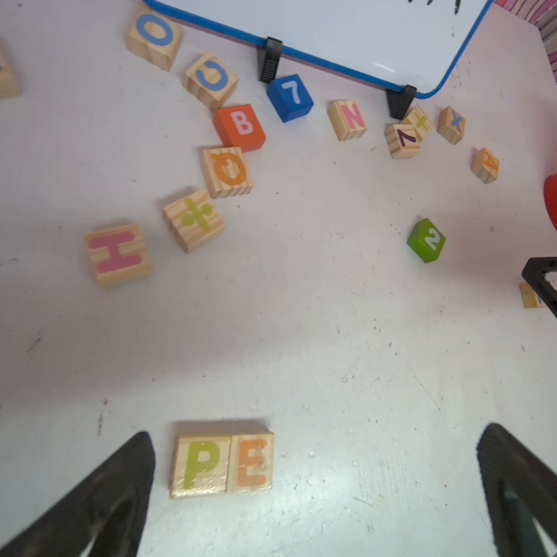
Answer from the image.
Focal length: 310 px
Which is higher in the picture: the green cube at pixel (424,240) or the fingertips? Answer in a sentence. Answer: The green cube at pixel (424,240) is higher in the picture.
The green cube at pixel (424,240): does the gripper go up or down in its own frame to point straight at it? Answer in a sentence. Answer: To aim directly at the green cube at pixel (424,240), the end effector must shift, in its own frame, down.
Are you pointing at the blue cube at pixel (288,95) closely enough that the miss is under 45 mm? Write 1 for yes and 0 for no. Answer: 0
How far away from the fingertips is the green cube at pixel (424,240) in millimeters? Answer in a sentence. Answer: I estimate 250 mm.
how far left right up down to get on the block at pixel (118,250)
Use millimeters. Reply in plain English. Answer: 108 mm to the left and 17 mm up in the gripper frame.
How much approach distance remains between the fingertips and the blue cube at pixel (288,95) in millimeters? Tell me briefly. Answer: Approximately 236 mm.
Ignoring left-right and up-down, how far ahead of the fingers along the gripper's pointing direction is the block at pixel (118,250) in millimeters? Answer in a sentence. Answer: I'd say 106 mm.
